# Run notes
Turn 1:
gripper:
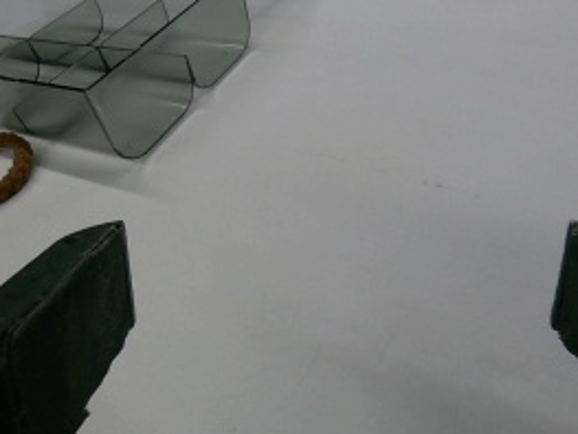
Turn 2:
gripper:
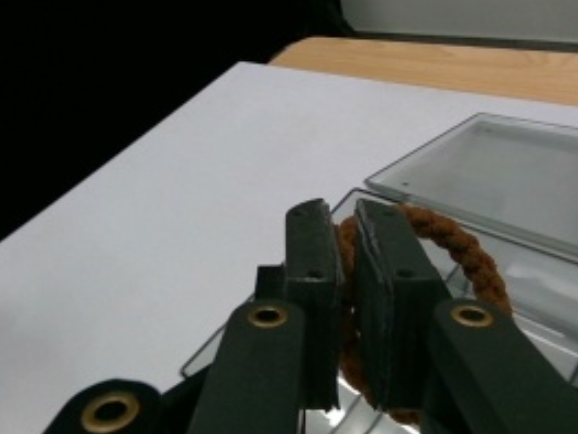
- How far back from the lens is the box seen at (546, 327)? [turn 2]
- Estimated at 20.0 cm.
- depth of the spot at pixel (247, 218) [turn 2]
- Close to 33.0 cm.
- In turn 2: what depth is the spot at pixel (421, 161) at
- The spot at pixel (421, 161) sits about 27.6 cm away.
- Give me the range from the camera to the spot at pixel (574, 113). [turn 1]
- Looks like 20.1 cm.
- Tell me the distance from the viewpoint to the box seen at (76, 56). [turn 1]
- Roughly 27.2 cm from the viewpoint.
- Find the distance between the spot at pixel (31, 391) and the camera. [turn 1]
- Maybe 6.2 cm.
